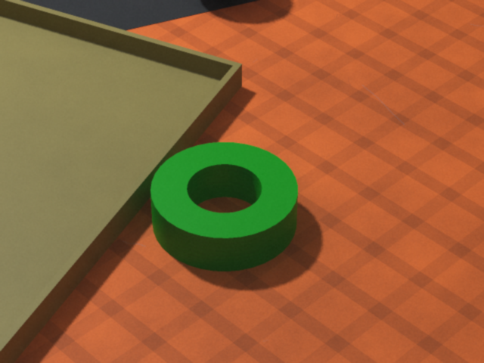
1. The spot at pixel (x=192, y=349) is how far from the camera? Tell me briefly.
52.3 cm, roughly.
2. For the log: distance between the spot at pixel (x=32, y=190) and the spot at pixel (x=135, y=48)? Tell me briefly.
Looks like 11.2 cm.
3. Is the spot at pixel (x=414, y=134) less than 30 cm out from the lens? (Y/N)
N
